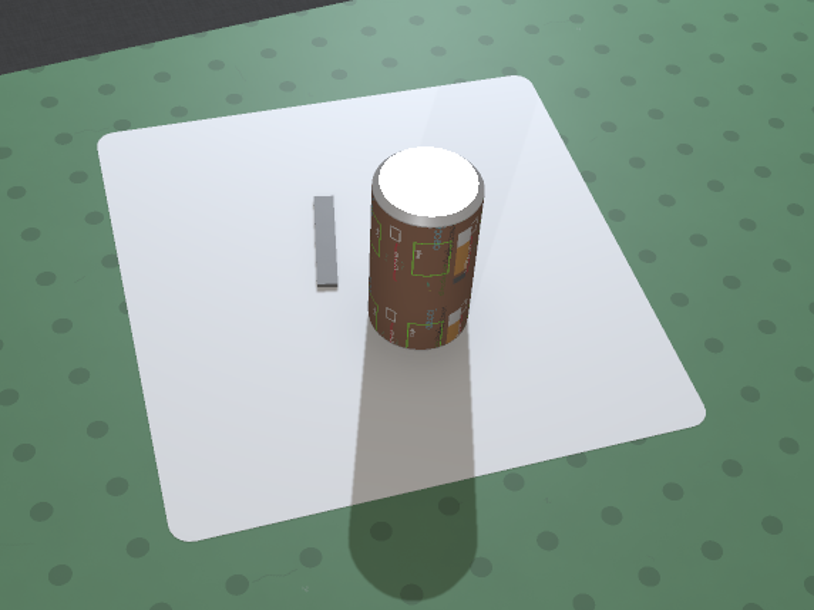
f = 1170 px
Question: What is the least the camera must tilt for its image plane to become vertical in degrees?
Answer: 50°

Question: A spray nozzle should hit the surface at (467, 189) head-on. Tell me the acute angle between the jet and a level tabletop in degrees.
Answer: 90°

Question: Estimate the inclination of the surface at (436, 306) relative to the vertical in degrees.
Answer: 0°

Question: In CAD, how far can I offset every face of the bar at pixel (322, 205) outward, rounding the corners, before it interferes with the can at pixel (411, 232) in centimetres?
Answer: 2.5cm

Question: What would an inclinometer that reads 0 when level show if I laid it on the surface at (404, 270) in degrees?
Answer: 90°

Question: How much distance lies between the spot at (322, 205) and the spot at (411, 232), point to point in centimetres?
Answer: 17.6cm

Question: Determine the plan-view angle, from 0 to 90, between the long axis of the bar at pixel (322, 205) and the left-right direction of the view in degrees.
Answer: 86°

